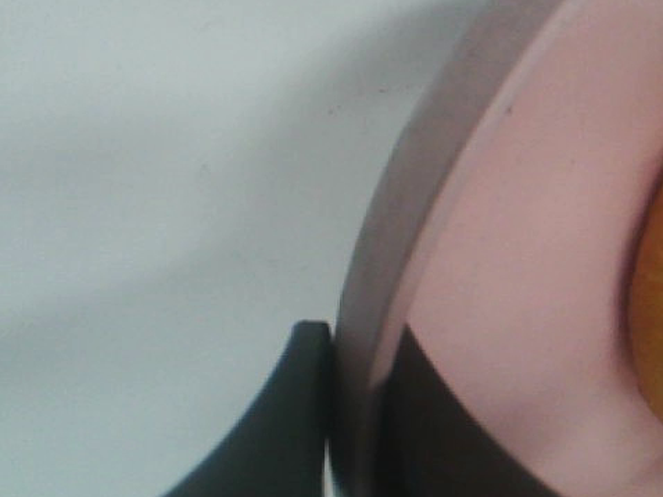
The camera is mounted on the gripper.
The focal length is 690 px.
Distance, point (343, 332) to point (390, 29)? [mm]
175 mm
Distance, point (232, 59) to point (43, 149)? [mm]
64 mm
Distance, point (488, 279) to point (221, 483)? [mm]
63 mm
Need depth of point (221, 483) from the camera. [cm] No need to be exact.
7 cm
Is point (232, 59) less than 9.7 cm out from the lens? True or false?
False
